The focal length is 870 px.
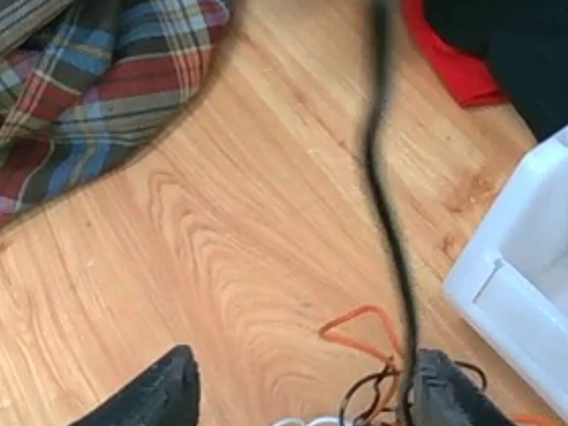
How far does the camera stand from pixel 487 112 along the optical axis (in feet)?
1.39

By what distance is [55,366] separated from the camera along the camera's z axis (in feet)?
1.24

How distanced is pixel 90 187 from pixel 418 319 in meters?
0.18

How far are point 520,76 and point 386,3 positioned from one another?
0.09 metres

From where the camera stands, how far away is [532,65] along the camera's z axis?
399 mm

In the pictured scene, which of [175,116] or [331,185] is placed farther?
[175,116]

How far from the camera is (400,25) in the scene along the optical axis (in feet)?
1.52

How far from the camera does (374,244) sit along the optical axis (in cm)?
39.0

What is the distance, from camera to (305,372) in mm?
360

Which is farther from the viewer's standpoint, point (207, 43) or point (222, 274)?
point (207, 43)

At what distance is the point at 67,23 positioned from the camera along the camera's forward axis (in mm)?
422

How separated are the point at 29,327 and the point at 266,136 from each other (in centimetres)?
14.3

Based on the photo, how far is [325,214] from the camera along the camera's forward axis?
40.3cm

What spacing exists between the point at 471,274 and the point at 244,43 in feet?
0.68

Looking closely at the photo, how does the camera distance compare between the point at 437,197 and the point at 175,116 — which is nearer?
the point at 437,197

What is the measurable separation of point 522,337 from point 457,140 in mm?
130

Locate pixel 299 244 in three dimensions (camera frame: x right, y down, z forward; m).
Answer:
(0.008, 0.015, 0.396)

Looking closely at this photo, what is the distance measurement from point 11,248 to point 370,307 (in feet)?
0.57

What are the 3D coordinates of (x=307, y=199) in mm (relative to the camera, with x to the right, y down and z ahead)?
(12, -6, 410)

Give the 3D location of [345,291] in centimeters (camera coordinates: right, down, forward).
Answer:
(2.8, 3.4, 37.9)

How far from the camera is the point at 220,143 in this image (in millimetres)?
437
